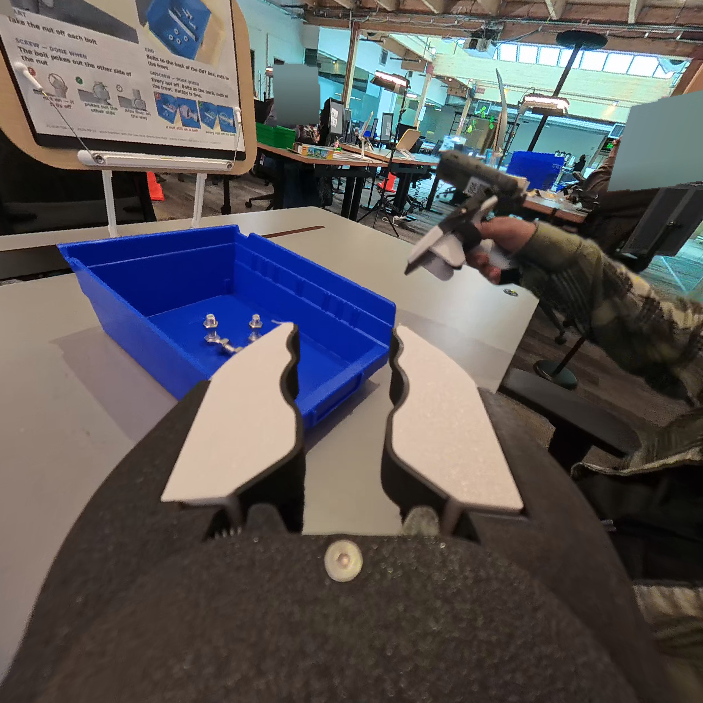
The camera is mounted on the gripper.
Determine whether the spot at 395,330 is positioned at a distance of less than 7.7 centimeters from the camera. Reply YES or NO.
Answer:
NO.
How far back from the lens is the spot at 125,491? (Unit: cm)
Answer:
6.2 centimeters.
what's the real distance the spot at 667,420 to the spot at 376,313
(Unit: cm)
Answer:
226.4 centimeters.
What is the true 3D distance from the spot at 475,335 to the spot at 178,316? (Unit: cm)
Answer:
47.0 centimeters.
